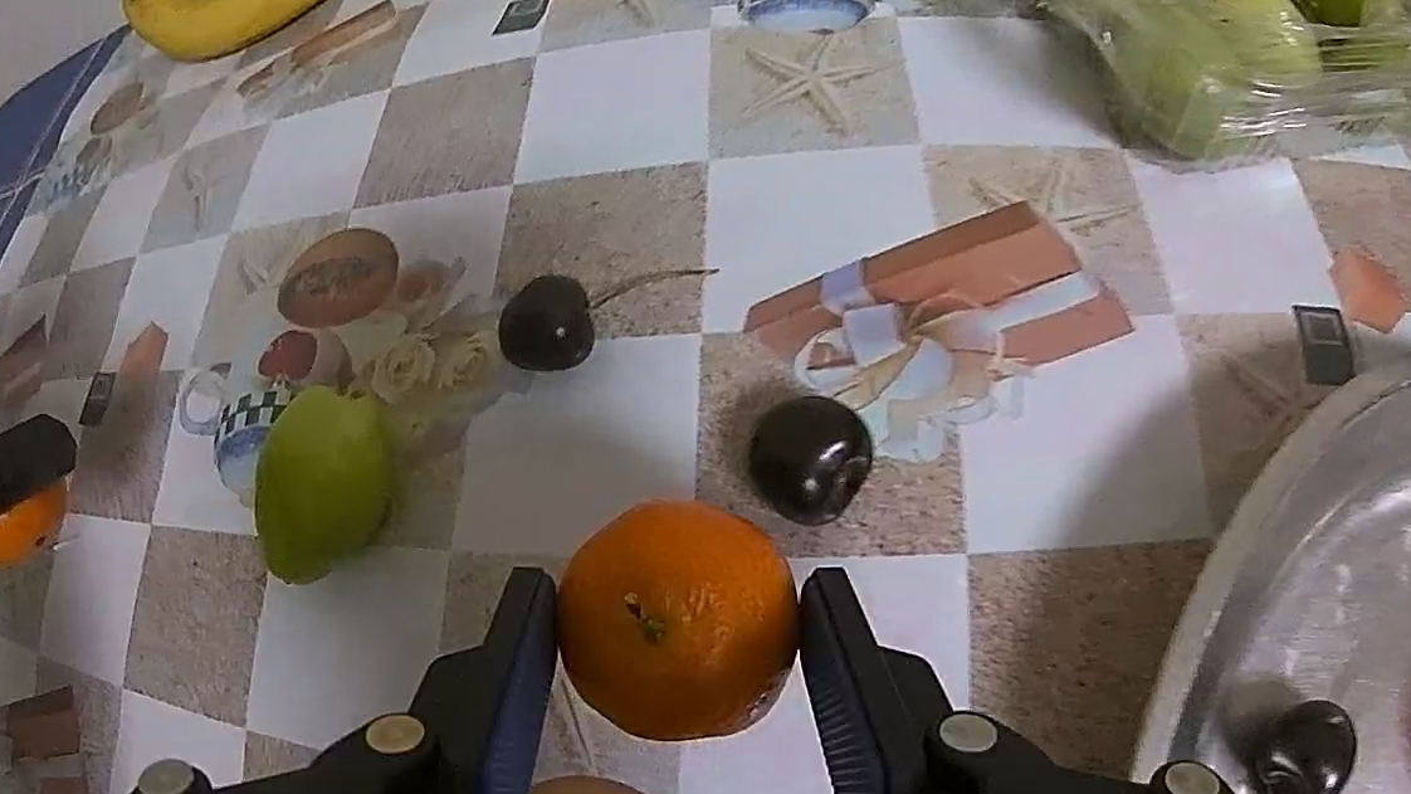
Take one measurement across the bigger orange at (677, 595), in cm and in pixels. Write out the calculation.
True size ≈ 3.7 cm
Opposite edges: (677, 501), (677, 739)
Size in pixels = 739 − 501 = 238 px
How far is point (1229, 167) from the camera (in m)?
0.190
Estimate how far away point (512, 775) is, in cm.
8.2
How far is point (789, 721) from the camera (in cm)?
16.4
